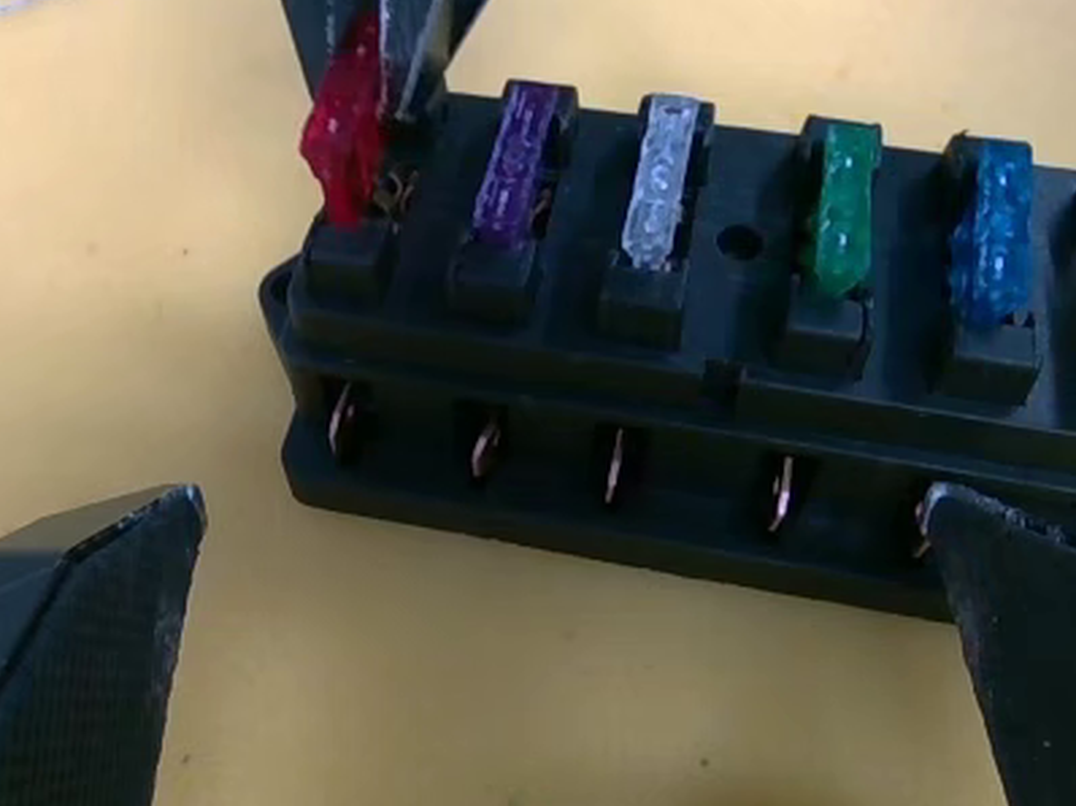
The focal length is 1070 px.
Question: Checking: how far is the purple fuse at column 523, row 169 from my camera right now?
Answer: Approximately 10.8 centimeters

Question: The green fuse at column 839, row 223 to the purple fuse at column 523, row 169, how far?
Answer: Approximately 3.2 centimeters

Question: longest dimension the tiny red blade fuse at column 341, row 147
Answer: Approximately 1.8 centimeters

